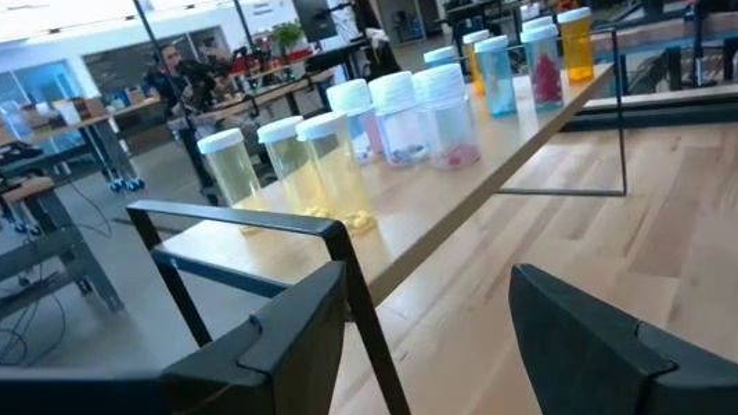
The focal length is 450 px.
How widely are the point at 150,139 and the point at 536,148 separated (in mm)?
5748

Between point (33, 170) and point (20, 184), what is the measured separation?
342 mm

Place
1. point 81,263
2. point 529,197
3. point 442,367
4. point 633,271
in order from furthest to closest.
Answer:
point 81,263, point 529,197, point 633,271, point 442,367

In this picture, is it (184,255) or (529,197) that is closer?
(184,255)

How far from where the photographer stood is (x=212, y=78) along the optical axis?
3651 mm

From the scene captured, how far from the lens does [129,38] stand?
4579mm

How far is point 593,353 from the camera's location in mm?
70

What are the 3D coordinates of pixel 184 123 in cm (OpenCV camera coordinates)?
(-143.6, -65.6, 359.4)

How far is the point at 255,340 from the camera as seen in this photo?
6.7cm

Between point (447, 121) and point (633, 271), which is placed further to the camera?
point (633, 271)

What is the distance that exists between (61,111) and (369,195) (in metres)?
5.11

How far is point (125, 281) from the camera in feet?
9.73

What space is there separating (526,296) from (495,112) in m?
0.30

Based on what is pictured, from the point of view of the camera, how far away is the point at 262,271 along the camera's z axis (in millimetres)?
248

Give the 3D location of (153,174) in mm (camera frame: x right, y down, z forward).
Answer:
(-2407, -364, 5150)

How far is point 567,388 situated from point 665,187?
490mm

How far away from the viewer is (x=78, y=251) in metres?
2.62

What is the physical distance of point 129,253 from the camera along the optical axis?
3430 mm

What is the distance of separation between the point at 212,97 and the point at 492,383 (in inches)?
148.04

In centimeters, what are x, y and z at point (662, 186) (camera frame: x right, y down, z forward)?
(32.6, -2.4, 47.5)

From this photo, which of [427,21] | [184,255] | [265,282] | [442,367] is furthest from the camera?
[427,21]

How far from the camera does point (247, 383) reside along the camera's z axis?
0.05 metres

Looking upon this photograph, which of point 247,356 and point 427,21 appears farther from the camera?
point 427,21
